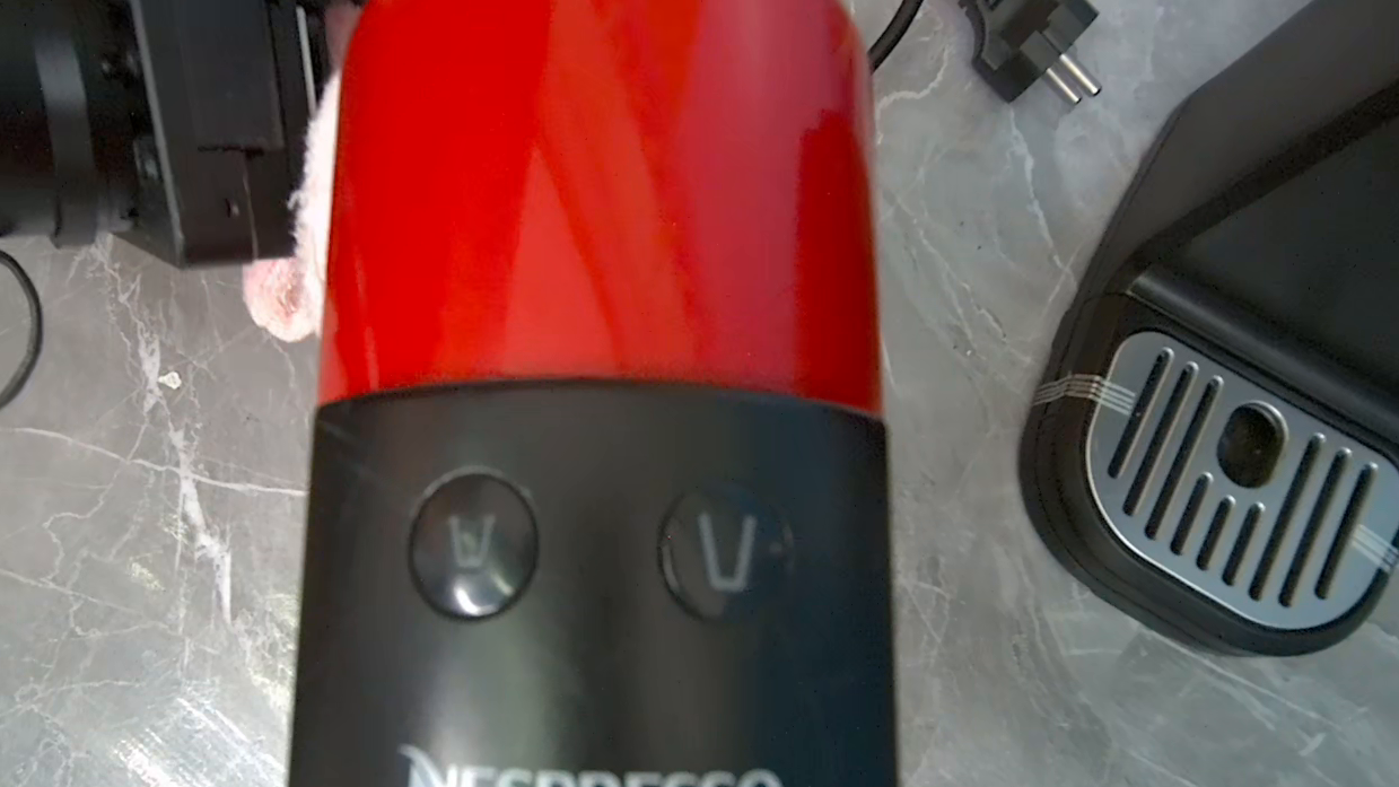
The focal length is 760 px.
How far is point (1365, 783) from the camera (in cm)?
25.9
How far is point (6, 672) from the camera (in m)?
0.265
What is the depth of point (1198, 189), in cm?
23.8
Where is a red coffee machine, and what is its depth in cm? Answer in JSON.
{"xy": [593, 513], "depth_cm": 7.7}
